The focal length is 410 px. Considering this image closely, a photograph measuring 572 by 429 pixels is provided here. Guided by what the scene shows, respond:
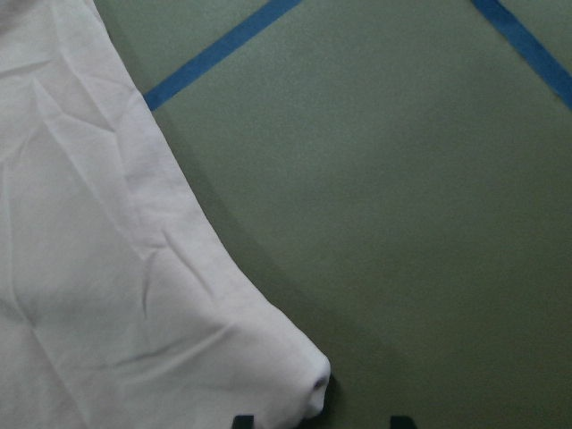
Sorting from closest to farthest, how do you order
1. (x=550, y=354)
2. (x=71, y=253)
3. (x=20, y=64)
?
(x=550, y=354)
(x=71, y=253)
(x=20, y=64)

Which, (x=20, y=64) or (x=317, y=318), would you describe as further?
(x=20, y=64)

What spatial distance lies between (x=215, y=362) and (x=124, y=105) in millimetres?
126

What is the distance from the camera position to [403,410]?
16.5 cm

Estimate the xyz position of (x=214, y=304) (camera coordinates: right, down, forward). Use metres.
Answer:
(-0.031, 0.039, 0.177)

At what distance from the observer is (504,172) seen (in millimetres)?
173

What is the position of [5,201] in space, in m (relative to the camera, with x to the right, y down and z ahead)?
(-0.132, -0.005, 0.193)

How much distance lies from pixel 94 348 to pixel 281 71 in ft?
0.494

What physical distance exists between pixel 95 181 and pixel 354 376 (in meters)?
0.142

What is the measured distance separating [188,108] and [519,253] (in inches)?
6.30

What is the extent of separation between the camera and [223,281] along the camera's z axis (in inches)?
7.05

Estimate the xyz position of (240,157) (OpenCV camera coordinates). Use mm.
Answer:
(-21, -26, 191)

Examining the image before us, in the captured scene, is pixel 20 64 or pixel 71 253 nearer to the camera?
pixel 71 253

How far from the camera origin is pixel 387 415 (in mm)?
165

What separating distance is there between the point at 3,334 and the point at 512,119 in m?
0.247

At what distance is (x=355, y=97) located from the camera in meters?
0.188

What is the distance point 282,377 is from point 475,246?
9.5 cm

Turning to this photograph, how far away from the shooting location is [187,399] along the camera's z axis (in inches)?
6.86

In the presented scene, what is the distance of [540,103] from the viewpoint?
0.576 ft

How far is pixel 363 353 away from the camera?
0.558 feet

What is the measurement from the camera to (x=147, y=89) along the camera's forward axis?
20.4cm

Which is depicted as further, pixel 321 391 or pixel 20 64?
pixel 20 64

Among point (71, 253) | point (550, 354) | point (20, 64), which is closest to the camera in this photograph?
point (550, 354)
